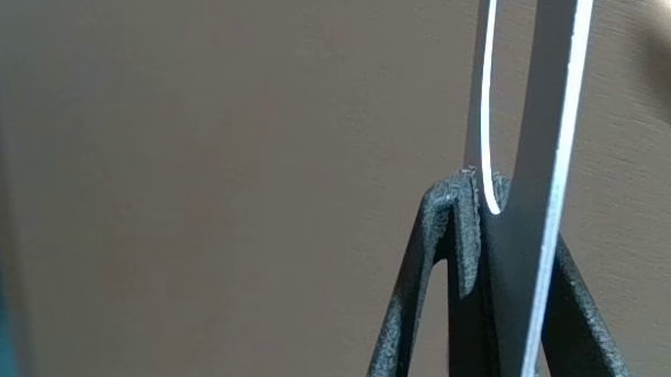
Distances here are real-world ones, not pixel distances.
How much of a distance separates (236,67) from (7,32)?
44.6cm

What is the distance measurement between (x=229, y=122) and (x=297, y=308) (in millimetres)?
93

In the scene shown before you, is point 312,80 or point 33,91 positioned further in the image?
point 33,91

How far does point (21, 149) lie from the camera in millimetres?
769

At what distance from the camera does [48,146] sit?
0.665 meters

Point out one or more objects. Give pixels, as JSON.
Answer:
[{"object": "sign", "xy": [559, 53]}]

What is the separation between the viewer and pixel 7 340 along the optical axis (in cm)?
148.9

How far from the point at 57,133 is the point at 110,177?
0.410 feet

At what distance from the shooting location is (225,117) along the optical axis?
1.176 ft

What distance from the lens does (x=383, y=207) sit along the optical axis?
0.265 m

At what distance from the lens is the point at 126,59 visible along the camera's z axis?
1.494ft

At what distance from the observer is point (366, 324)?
0.292 metres

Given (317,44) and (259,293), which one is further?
(259,293)

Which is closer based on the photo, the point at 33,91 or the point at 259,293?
the point at 259,293

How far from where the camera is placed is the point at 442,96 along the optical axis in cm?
22.5

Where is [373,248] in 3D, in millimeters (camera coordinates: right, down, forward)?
(14, 22, 274)

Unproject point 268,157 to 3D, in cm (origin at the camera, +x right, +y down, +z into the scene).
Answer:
(-2.9, -1.3, 33.1)

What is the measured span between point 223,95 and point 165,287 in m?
0.179
